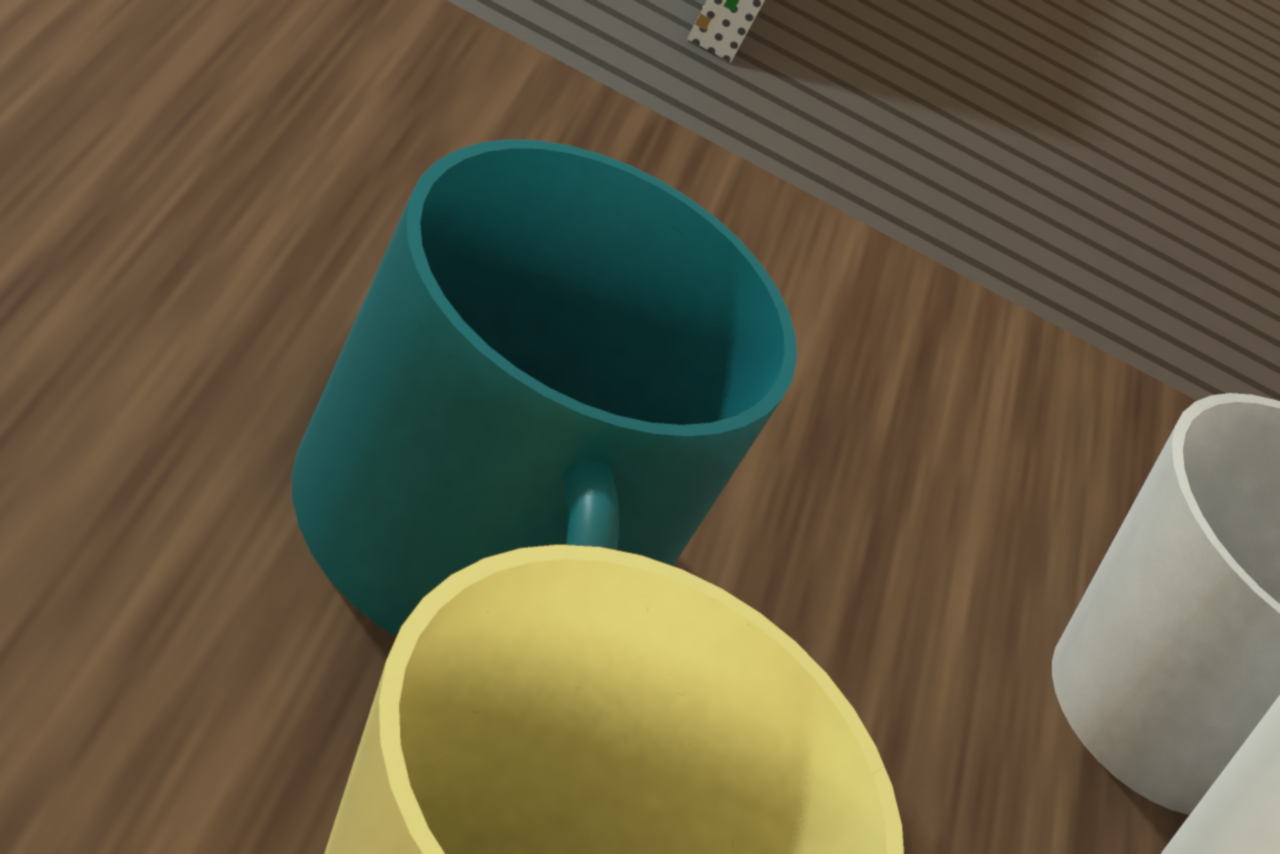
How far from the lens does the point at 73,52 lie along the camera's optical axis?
20.97 inches

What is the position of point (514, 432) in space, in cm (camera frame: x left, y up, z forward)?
(2.5, -0.1, 39.5)

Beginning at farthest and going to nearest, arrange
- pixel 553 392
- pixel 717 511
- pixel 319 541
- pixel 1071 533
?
1. pixel 1071 533
2. pixel 717 511
3. pixel 319 541
4. pixel 553 392

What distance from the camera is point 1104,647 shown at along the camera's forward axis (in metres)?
0.495

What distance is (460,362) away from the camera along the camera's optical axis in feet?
1.292

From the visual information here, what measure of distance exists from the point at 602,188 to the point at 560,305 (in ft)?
0.118

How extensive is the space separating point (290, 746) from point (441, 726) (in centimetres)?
7.9

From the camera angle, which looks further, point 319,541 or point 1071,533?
point 1071,533

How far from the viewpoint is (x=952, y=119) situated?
249.9 cm

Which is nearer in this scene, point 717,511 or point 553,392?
point 553,392

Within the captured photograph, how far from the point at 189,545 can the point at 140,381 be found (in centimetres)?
4.9

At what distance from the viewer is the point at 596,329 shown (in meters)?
0.483

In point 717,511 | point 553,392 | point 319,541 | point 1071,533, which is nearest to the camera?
point 553,392

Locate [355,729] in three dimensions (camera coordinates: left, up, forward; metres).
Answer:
(0.059, -0.063, 0.415)

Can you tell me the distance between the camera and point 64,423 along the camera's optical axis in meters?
0.441

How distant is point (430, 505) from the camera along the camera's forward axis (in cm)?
41.4

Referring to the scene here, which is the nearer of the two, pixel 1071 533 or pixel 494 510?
pixel 494 510

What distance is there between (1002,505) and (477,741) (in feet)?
0.840

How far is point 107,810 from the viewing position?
37.8 centimetres

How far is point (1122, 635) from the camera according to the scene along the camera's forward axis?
48.8 cm

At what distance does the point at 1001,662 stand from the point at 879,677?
0.136 ft

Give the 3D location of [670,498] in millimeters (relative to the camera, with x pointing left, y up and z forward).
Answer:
(-6, -15, 414)

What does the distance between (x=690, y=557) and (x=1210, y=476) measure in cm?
13.9
